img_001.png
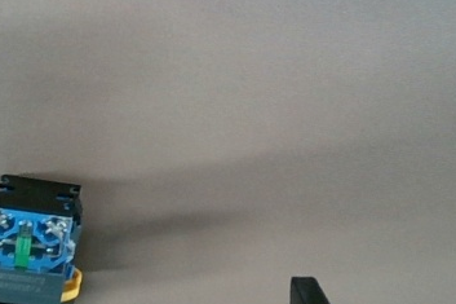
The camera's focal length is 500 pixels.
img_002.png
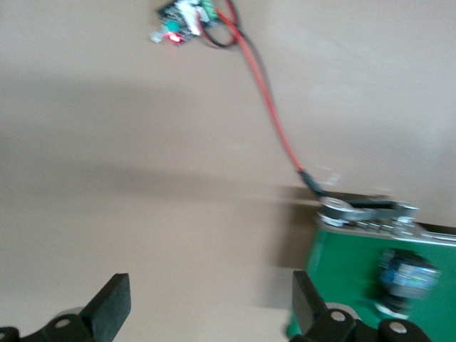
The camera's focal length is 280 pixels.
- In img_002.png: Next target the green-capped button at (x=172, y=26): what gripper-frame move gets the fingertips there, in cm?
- Shift 4.3 centimeters left, 19.1 centimeters up and 10.8 centimeters forward.
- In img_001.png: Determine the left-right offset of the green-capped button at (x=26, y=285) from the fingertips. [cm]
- I'd say 4.5 centimeters left.
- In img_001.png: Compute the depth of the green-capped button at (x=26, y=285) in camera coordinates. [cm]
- Somewhere near 18.3 centimeters.
